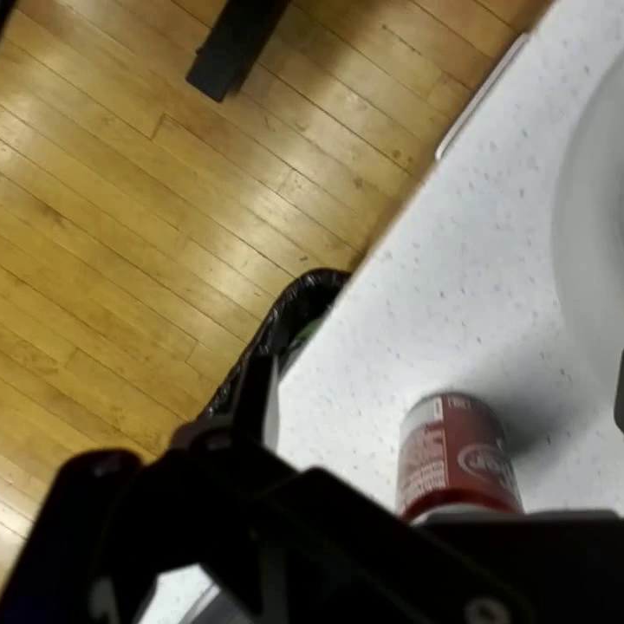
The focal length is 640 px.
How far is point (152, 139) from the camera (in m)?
1.182
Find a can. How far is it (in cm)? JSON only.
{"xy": [456, 477], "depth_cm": 26.6}
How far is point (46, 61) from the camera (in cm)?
116.3
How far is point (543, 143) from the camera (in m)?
0.301
